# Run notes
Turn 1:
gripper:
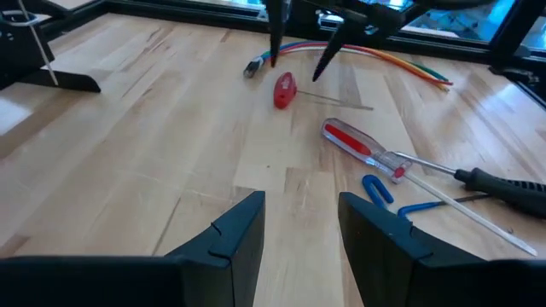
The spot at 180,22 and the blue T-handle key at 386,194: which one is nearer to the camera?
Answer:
The blue T-handle key at 386,194.
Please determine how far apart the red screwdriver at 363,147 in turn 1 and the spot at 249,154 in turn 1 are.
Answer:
About 0.113 m.
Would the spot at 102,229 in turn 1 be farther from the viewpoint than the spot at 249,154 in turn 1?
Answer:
No.
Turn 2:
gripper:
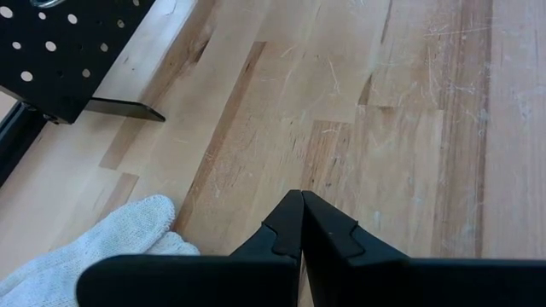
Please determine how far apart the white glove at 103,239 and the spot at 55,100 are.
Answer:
About 0.106 m.
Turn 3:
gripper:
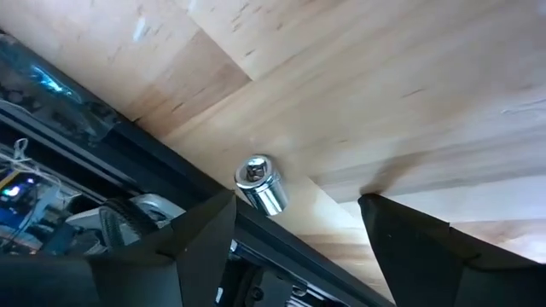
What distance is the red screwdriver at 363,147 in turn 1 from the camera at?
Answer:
About 0.274 m.
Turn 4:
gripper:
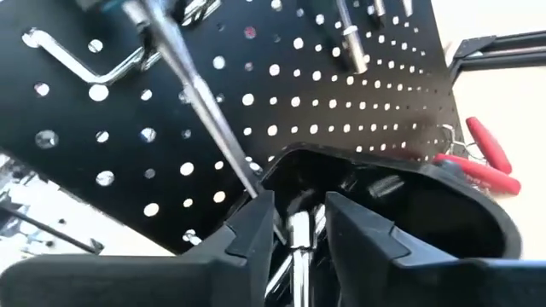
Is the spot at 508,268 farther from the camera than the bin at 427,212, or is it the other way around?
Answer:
The bin at 427,212.
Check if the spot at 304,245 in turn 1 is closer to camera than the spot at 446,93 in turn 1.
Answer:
Yes.
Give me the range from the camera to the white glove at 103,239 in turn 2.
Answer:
About 0.160 m.
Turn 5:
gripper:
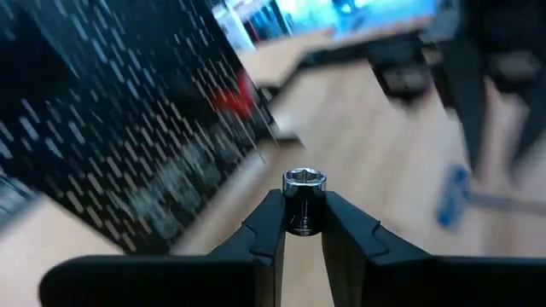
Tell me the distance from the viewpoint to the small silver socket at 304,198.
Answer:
About 0.095 m.
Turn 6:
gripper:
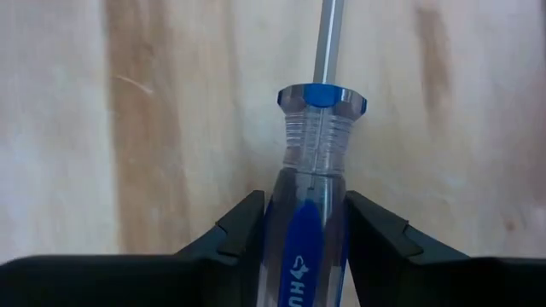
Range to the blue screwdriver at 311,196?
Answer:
About 0.081 m.
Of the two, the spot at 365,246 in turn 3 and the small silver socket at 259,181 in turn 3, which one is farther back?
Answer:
The spot at 365,246 in turn 3.
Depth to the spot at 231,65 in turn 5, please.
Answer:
About 0.408 m.
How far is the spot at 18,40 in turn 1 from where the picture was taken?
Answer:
About 0.287 m.
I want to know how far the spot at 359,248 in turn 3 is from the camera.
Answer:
About 0.142 m.
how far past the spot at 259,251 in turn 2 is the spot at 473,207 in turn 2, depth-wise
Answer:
About 0.059 m.
